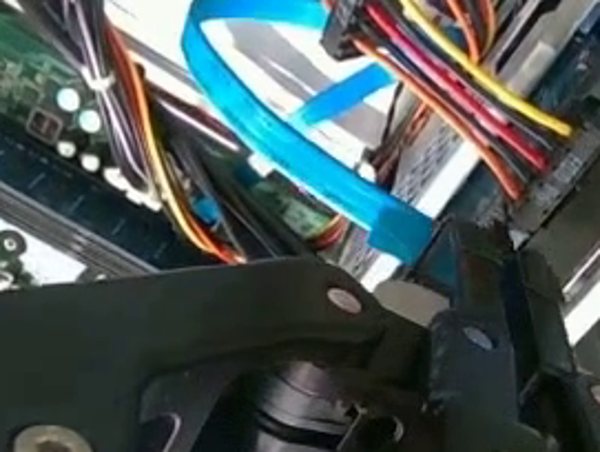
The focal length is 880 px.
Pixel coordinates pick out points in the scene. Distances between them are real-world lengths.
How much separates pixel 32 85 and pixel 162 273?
243 millimetres

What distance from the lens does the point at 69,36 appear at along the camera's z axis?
0.26 metres

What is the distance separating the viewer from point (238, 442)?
11.0 cm

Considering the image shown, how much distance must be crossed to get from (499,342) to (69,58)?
7.02 inches

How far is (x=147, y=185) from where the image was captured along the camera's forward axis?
0.966 ft

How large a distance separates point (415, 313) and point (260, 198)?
0.16 m

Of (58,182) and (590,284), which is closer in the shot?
(590,284)

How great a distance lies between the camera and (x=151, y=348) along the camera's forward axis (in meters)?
0.09

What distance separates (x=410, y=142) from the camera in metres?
0.23

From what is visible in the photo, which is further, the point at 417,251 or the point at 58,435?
the point at 417,251

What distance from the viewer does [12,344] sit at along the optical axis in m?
0.09

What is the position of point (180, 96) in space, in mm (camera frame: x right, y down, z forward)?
(-37, -40, 295)

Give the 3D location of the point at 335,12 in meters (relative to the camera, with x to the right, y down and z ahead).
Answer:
(0.007, -0.038, 0.162)

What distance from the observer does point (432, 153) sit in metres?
0.21

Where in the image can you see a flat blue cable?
(260, 127)

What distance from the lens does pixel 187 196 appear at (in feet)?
0.94

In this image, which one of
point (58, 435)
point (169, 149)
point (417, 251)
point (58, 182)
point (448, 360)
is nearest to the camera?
point (58, 435)

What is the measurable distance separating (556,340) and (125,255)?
21.1cm
